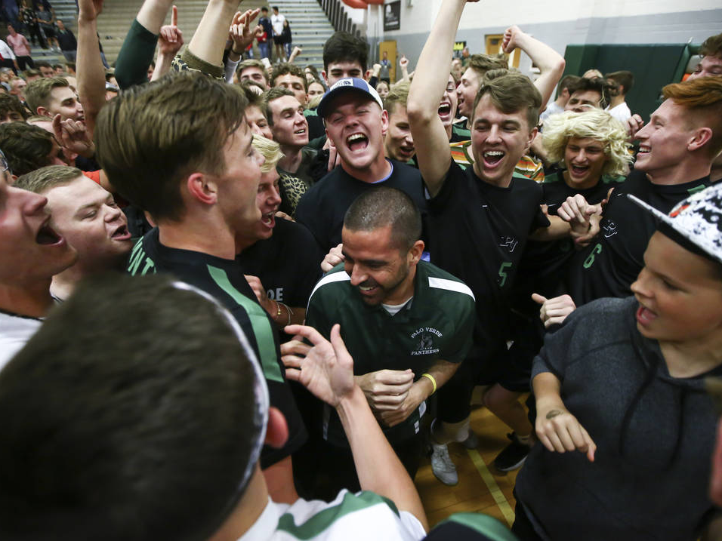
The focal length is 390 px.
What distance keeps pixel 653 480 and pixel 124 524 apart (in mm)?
1536

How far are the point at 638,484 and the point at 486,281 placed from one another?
1.22 metres

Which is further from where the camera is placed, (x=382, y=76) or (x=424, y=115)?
(x=382, y=76)

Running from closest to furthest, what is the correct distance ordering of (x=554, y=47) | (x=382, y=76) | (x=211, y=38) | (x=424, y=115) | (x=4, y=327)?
(x=4, y=327)
(x=424, y=115)
(x=211, y=38)
(x=554, y=47)
(x=382, y=76)

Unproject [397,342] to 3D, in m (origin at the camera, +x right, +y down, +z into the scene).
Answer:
(0.18, 0.35, 1.91)

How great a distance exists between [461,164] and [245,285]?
2586 millimetres

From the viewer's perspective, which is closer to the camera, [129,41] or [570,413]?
[570,413]

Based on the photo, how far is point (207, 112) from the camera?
127 centimetres

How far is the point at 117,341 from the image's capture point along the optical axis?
58 centimetres

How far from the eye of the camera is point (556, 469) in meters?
1.51

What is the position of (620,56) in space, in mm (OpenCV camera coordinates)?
(6271, -5164, 9340)

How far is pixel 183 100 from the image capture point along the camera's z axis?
49.2 inches

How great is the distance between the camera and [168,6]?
2198mm

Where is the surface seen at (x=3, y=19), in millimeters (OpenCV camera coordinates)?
(-13088, -9181, 14250)

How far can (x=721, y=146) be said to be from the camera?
1952mm

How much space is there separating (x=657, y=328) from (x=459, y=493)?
2068 millimetres

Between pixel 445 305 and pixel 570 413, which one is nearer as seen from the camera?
pixel 570 413

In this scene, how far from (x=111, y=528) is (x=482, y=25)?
1668cm

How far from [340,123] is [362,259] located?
1.23 meters

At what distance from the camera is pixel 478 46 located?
46.3 ft

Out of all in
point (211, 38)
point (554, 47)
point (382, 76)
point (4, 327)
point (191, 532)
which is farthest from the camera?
point (382, 76)

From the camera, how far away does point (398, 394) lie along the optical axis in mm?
1669

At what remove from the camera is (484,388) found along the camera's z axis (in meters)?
3.02
